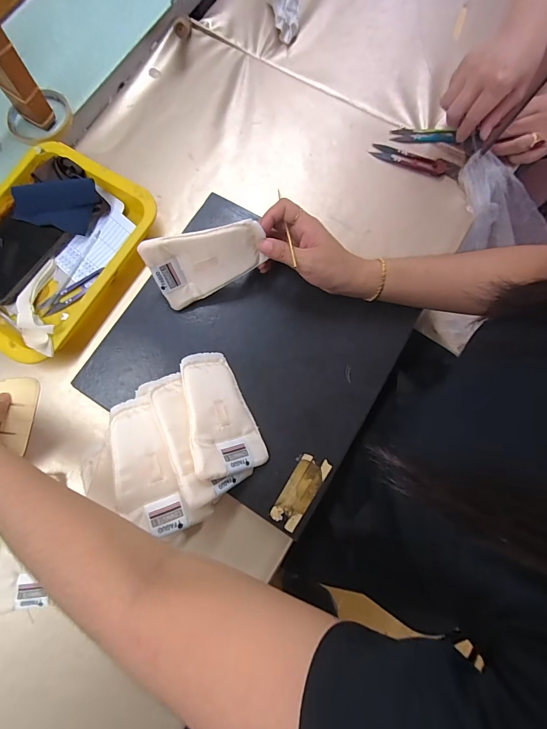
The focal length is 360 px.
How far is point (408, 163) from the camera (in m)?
0.502
